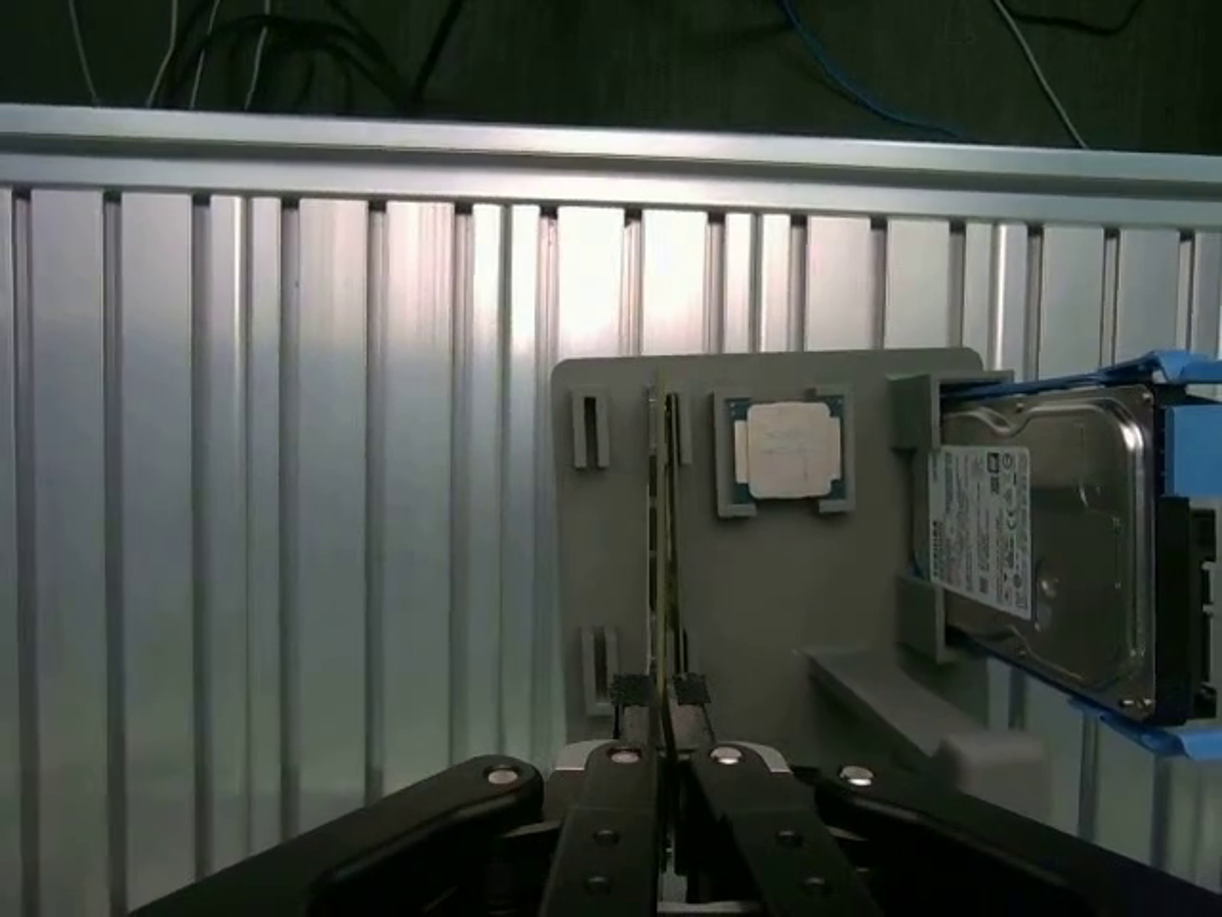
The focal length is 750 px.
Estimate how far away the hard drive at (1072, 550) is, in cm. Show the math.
Real size ≈ 10.1 cm
Opposite edges: (1072, 390), (1072, 692)
Size in pixels = 692 - 390 = 302 px
Distance = focal length * real size / size in pixels = 750 * 10.1 / 302 = 25.1 cm
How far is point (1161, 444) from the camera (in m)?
0.214
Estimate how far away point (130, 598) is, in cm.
34.5
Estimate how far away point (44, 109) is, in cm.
33.5
